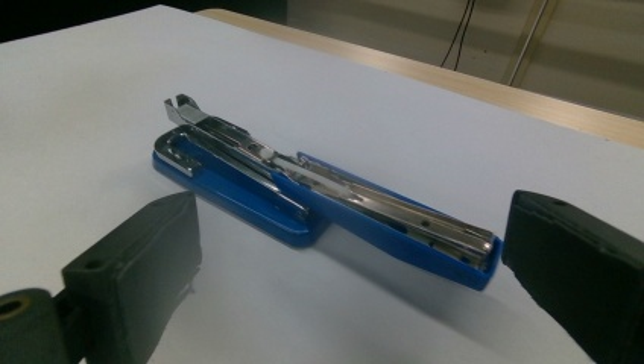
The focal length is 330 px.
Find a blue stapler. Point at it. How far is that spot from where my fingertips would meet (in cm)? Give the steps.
Where the fingertips would meet: pixel (347, 206), depth ≈ 11.2 cm
Blue stapler: pixel (292, 193), depth ≈ 17.6 cm
Forward = object depth - fingertip depth = 17.6 - 11.2 = 6.4 cm
Right of the fingertips ≈ -2.4 cm
Down from the fingertips ≈ -0.3 cm
Straight-line distance = √(forward² + right² + down²) = √(6.4² + (-2.4)² + (-0.3)²) = 6.8 cm
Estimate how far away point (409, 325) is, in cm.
14.7
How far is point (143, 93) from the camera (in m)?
0.299
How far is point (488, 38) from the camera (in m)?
1.214
